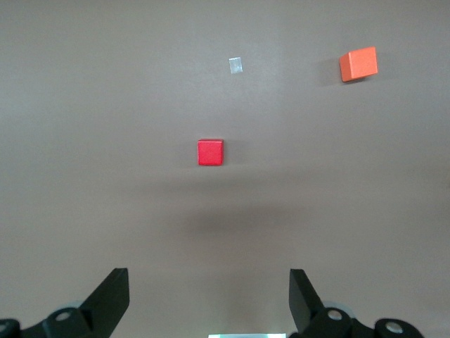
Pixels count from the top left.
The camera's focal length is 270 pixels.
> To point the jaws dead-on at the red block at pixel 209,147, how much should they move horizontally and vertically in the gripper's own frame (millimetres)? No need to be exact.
left: 25; up: 77
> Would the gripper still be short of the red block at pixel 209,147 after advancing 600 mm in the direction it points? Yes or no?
No
